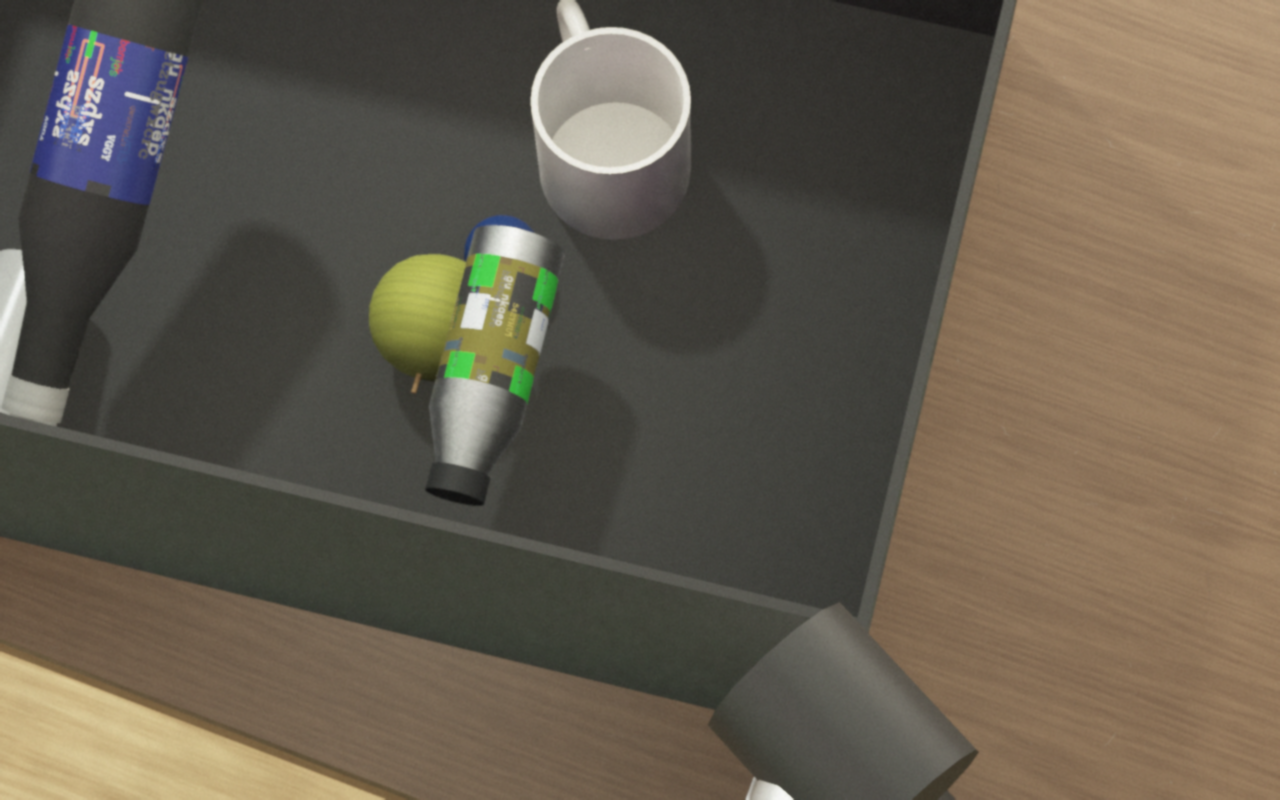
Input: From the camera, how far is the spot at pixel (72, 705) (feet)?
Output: Approximately 8.2 feet.
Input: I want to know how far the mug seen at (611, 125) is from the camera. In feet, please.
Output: About 5.4 feet.
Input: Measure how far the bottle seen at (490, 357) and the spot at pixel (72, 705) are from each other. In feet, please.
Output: Estimated: 3.6 feet.
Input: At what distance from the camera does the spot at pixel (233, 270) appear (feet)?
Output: Roughly 5.4 feet from the viewpoint.
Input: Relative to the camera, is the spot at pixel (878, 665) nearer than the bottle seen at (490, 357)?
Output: yes
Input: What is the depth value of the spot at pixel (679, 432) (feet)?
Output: It's 5.2 feet away.
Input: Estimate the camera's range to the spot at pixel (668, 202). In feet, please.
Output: Close to 5.3 feet.
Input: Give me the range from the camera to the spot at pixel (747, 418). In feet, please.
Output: Estimated at 5.2 feet.
